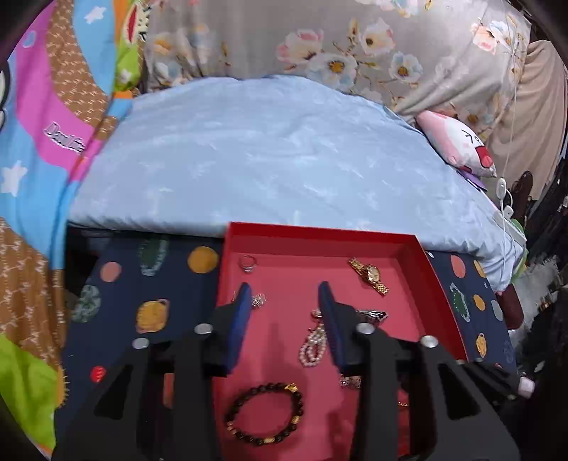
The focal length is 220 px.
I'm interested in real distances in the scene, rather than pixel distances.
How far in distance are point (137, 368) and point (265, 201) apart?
9.41 inches

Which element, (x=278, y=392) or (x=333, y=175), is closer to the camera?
(x=278, y=392)

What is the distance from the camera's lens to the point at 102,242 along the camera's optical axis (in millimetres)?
224

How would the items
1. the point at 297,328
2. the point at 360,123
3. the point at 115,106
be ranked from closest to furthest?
the point at 297,328
the point at 115,106
the point at 360,123

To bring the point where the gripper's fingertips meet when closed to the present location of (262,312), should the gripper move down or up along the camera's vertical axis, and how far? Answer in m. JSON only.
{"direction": "down", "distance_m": 0.047}

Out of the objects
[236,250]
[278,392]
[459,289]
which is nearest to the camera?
[278,392]

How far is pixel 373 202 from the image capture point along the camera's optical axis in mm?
320

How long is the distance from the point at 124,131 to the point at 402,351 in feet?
1.815

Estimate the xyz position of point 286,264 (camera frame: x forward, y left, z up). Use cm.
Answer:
(25.1, -0.3, -4.0)

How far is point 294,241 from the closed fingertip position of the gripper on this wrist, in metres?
0.115

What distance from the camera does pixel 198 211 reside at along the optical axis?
239 millimetres

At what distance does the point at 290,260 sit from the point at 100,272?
242 mm

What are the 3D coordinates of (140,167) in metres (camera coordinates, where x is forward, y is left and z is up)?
(0.273, 0.220, 0.097)

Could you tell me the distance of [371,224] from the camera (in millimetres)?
281

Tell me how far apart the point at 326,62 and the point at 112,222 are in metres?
0.933

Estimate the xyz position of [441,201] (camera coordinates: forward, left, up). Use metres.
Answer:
(0.392, -0.352, 0.064)

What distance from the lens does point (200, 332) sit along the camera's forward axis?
71mm

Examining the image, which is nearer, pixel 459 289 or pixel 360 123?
pixel 459 289

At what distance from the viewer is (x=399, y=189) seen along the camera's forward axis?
0.376 meters

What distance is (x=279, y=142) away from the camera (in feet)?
1.306

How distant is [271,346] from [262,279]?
7.5cm

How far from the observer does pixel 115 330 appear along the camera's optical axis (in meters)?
0.156

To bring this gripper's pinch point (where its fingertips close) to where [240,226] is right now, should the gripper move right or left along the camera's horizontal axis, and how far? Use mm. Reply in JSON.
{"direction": "left", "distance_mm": 45}

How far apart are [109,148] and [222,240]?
0.312 metres

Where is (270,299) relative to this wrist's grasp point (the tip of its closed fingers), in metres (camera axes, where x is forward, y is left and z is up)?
(0.088, 0.014, -0.036)

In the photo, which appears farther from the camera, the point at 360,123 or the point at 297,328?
the point at 360,123

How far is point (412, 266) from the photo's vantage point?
0.254 meters
